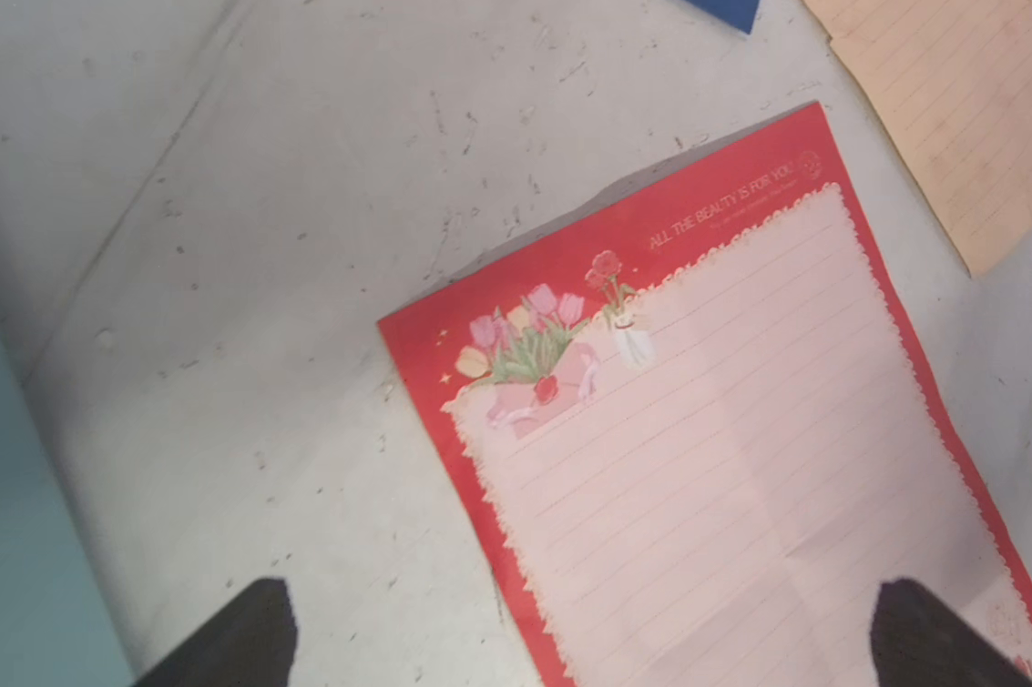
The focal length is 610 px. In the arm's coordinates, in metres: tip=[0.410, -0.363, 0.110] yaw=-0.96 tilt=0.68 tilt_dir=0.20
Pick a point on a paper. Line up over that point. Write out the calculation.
Paper: at (998, 65)
Going straight down, the gripper lands at: (498, 499)
Gap right in the picture ≈ 0.208 m
Gap up in the picture ≈ 0.152 m
Picture right, in the arm's axes = (cos(yaw), sin(yaw)) = (cos(-0.96), sin(-0.96)) = (0.574, -0.819)
Picture up, in the arm's axes = (-sin(yaw), cos(yaw)) = (0.819, 0.574)
Move = gap right * picture right + gap up * picture up = 0.208 * (0.574, -0.819) + 0.152 * (0.819, 0.574) = (0.244, -0.083) m
Target = tip + move = (0.410, -0.363) + (0.244, -0.083) = (0.654, -0.446) m
Distance to move = sqrt(0.244^2 + (-0.083)^2) = 0.258 m
Lined up already (within 0.02 m)? 0.258 >= 0.02, so no
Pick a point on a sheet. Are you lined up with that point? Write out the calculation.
Sheet: at (670, 383)
Going straight down, the gripper lands at: (498, 499)
Gap right in the picture ≈ 0.055 m
Gap up in the picture ≈ 0.030 m
Picture right, in the arm's axes = (cos(yaw), sin(yaw)) = (cos(-0.96), sin(-0.96)) = (0.574, -0.819)
Picture up, in the arm's axes = (-sin(yaw), cos(yaw)) = (0.819, 0.574)
Move = gap right * picture right + gap up * picture up = 0.055 * (0.574, -0.819) + 0.030 * (0.819, 0.574) = (0.056, -0.028) m
Target = tip + move = (0.410, -0.363) + (0.056, -0.028) = (0.466, -0.391) m
Distance to move = sqrt(0.056^2 + (-0.028)^2) = 0.063 m
Lined up (within 0.02 m)? 0.063 >= 0.02, so no
